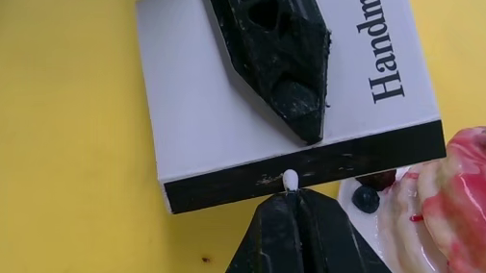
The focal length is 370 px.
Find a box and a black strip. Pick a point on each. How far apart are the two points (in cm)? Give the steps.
Box: pixel (224, 150), depth: about 11.2 cm
Black strip: pixel (419, 143), depth: about 10.4 cm
Difference across the image: about 5.5 cm
Depth difference = 11.2 - 10.4 = 0.8 cm
Distance = sqrt(difference across the image^2 + depth difference^2) = sqrt(5.5^2 + 0.8^2) = 5.6 cm
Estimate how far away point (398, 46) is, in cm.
10.4
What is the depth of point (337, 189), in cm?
20.0
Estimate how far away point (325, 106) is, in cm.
10.6
